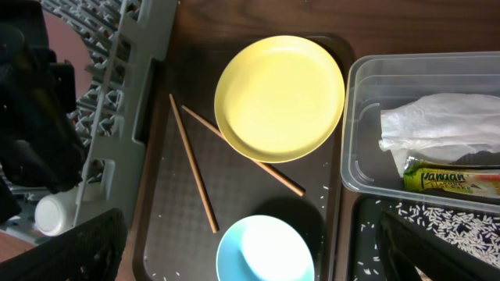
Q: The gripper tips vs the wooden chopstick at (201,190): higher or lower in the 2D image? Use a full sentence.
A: In the 2D image, the gripper tips appear lower than the wooden chopstick at (201,190).
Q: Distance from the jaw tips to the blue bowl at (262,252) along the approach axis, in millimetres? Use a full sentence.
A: Moving straight along its axis, the tool tip reaches the level of the blue bowl at (262,252) after 174 millimetres.
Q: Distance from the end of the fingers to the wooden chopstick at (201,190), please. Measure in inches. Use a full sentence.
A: The distance from the fingertips to the wooden chopstick at (201,190) is 11.9 inches.
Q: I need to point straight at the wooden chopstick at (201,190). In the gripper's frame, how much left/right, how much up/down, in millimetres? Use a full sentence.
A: In gripper coordinates, pointing the fingers straight at the wooden chopstick at (201,190) calls for a shift of 71 millimetres left and 159 millimetres down.
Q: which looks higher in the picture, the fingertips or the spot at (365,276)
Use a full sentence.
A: In the picture, the fingertips appear higher than the spot at (365,276).
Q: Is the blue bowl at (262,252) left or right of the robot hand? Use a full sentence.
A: Relative to the end effector, the blue bowl at (262,252) falls on the right.
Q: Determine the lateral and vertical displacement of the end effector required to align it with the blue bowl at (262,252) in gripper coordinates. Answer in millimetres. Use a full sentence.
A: The sideways and vertical offset from the gripper's axis to the blue bowl at (262,252) is 19 millimetres right and 208 millimetres down.
